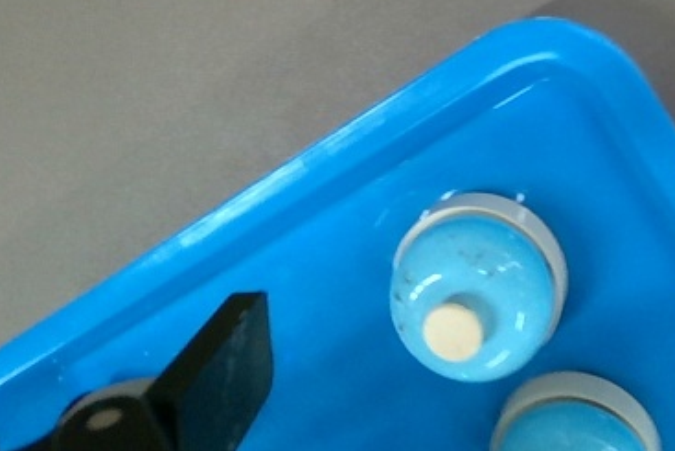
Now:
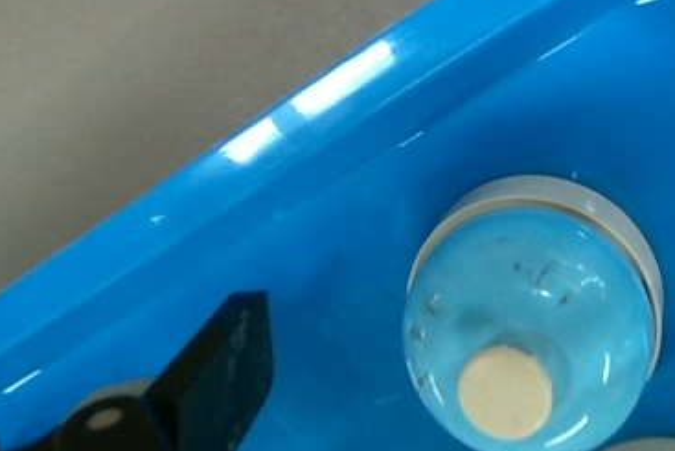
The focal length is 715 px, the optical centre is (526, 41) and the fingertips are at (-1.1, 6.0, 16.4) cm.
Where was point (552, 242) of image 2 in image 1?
[486, 237]
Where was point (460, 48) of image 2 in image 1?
[429, 112]
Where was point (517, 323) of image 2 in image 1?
[461, 289]
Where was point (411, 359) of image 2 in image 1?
[394, 313]
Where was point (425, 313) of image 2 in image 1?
[403, 283]
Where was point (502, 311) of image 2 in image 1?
[452, 281]
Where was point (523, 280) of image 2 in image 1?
[464, 262]
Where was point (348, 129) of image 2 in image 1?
[355, 163]
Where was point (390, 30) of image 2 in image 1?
[384, 100]
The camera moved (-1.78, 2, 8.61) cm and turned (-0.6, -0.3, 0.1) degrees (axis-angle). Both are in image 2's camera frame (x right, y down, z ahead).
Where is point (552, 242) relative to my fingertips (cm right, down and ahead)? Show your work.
Same point in image 1: (486, 237)
Lens distortion: small
Without the rotation = (486, 237) rotated by (0.6, 0.3, -0.1) degrees = (490, 229)
Shift in x = 490 - 552 = -62 px
Pixels from centre = 490 - 526 = -36 px
Depth = (focal length · move right - pixels from centre · move ahead) / shift = (715 · (-1.78) - (-36) · 8.61) / (-62) = (-1272.7 - (-309.96)) / (-62) = -962.74 / (-62) = 15.5 cm
Right of the camera = (x - centre x) · depth / focal length = (552 - 526) · 15.5 / 715 = 0.6 cm
Down from the camera = (y - centre y) · depth / focal length = (242 - 41) · 15.5 / 715 = 4.4 cm
Offset = (right, down, depth) - fingertips = (0.6, 4.4, 15.5) - (-1.1, 6.0, 16.4) = (1.7, -1.6, -0.9) cm
Is that point where the fingertips would close? maybe
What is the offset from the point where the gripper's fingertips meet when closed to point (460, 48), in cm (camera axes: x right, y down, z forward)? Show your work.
Same point in image 1: (429, 112)
Lens distortion: small
Without the rotation = (429, 112) rotated by (0.6, 0.3, -0.1) degrees = (433, 105)
Shift in y = 105 - 48 = 57 px
Pixels from centre = 105 - 41 = 64 px
Depth = (focal length · move down - pixels from centre · move ahead) / shift = (715 · 2 - 64 · 8.61) / 57 = (1430 - 551.04) / 57 = 878.96 / 57 = 15.4 cm
Right of the camera = (x - centre x) · depth / focal length = (460 - 526) · 15.4 / 715 = -1.4 cm
Down from the camera = (y - centre y) · depth / focal length = (48 - 41) · 15.4 / 715 = 0.2 cm
Offset = (right, down, depth) - fingertips = (-1.4, 0.2, 15.4) - (-1.1, 6.0, 16.4) = (-0.3, -5.8, -1.0) cm
Is that point where the fingertips would close? no
